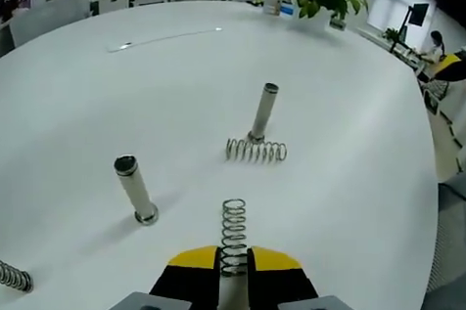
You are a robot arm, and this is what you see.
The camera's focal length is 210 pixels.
If a text caption were centered exactly between the short grey metal pins and the spring, on which side of the caption would the spring be: right or left?
right
To have a horizontal scan of the image reach the short grey metal pins before the spring, should it begin at the right or left edge?
left
